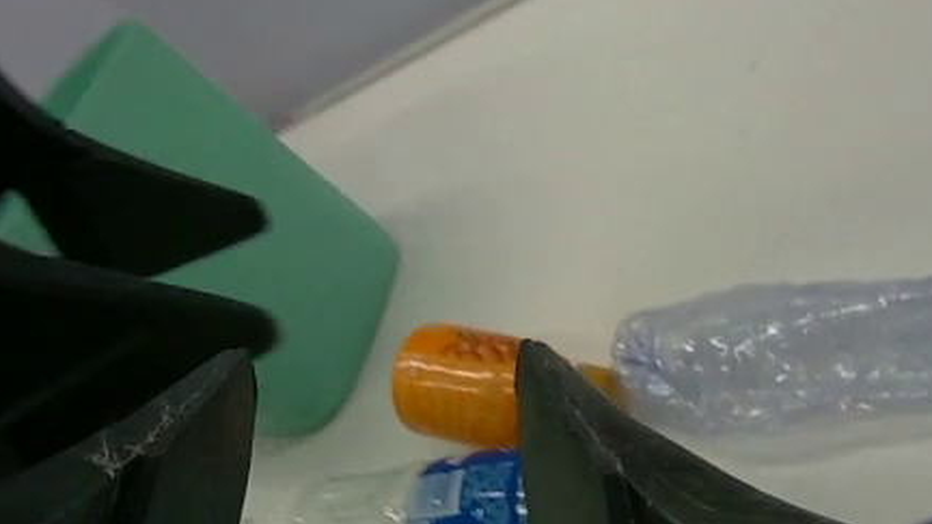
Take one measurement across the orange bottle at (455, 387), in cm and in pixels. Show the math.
Real span ≈ 5.8 cm
Endpoints: (453, 437), (458, 325)
Span in pixels = √((458 - 453)² + (437 - 325)²) = 112 px
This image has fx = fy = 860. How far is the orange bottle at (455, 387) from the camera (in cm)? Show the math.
Distance from the camera = focal length × real span / span in pixels = 860 × 5.8 / 112 = 44.5 cm
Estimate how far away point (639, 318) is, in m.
0.389
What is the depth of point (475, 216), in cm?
61.7
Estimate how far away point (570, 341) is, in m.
0.478
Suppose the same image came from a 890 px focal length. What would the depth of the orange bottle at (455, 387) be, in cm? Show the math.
Distance from the camera = focal length × real span / span in pixels = 890 × 5.8 / 112 = 46.1 cm
